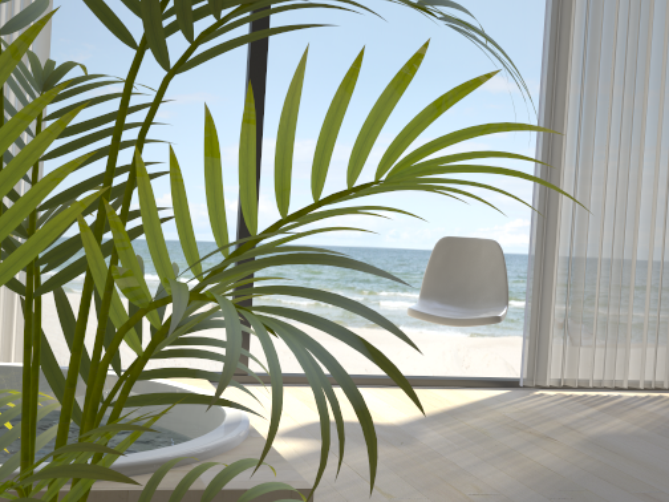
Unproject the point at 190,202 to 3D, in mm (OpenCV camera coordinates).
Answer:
(-1851, -626, 15108)

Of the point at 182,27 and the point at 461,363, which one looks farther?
the point at 461,363

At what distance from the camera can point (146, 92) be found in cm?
1490

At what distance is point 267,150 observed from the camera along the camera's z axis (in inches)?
600

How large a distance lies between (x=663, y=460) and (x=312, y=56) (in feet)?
38.9

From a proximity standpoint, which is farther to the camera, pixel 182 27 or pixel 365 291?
pixel 365 291

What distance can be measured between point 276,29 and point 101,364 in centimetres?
33

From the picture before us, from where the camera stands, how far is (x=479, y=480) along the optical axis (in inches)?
137

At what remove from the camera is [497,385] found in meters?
5.23

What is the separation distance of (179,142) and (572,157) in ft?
34.1

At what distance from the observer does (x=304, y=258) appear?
0.98m

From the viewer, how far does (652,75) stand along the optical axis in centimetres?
526

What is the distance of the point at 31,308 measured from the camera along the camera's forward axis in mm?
1186

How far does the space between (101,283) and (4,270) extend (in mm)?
113

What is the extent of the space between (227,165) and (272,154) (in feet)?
1.97

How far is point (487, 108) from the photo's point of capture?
50.5ft

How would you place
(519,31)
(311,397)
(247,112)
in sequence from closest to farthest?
(247,112)
(311,397)
(519,31)

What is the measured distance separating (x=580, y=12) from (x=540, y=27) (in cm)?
1050

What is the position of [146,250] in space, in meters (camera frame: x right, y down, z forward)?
(-2.40, -0.01, 15.03)

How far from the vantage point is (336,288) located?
15.4 m

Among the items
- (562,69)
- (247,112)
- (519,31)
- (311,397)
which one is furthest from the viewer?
(519,31)

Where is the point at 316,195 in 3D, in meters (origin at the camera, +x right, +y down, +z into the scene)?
(-0.02, -0.05, 1.08)

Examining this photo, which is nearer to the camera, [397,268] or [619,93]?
[619,93]
